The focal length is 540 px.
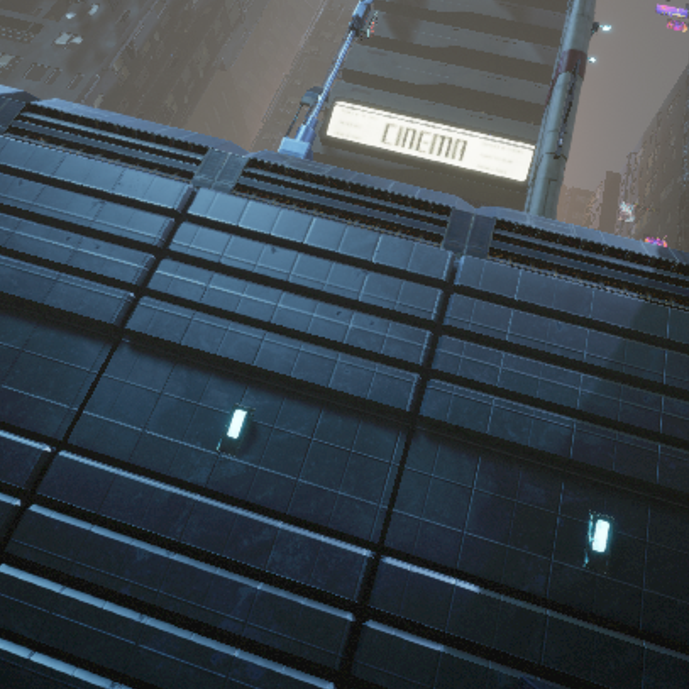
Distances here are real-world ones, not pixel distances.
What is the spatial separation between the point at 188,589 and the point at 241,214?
7.19 m

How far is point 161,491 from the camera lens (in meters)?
9.75

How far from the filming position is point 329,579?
912cm

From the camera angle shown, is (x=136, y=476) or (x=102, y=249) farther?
(x=102, y=249)

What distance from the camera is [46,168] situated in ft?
40.6

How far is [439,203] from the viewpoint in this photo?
12.2 meters

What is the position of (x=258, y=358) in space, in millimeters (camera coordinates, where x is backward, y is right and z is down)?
(-10517, -1616, 211)

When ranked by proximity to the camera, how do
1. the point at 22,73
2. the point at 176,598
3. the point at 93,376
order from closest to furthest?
the point at 176,598, the point at 93,376, the point at 22,73

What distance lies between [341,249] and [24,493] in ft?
23.6

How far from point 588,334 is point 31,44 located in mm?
38806

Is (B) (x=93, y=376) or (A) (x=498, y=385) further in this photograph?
(B) (x=93, y=376)

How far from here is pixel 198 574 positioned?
9.27 metres

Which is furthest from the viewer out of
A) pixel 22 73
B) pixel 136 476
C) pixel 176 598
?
pixel 22 73

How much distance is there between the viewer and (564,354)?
10218mm

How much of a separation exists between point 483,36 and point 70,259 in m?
27.3

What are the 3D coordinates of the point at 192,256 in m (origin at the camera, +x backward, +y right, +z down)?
(-11.40, -3.15, -1.88)

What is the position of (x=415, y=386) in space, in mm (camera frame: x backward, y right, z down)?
(-10155, 1354, 750)

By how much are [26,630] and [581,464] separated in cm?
939

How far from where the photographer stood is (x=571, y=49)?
1663 cm

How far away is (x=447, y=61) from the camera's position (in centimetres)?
2988

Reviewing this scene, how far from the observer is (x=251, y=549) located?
935cm

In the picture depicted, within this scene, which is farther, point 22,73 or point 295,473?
point 22,73

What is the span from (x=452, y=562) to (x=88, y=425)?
695 cm
